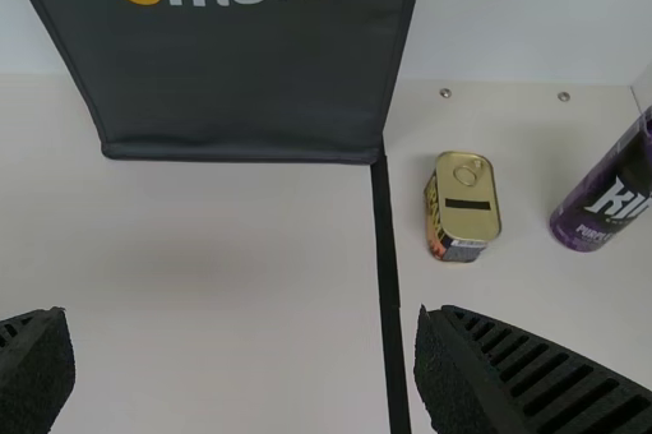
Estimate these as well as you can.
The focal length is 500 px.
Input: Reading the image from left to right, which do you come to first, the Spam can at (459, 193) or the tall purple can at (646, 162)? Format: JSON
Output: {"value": "the Spam can"}
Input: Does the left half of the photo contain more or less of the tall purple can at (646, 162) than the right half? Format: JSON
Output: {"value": "less"}
